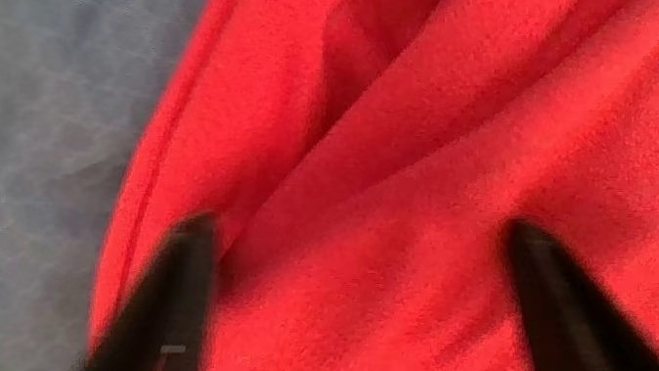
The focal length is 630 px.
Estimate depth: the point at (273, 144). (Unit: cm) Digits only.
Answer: 12.2
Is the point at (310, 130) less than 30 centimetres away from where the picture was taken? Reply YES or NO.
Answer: YES
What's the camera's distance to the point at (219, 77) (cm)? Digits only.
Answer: 12.5
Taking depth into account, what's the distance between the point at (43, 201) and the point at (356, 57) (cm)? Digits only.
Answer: 7.6
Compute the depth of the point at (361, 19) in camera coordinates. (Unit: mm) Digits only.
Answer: 130
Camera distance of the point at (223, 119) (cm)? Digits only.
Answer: 12.5
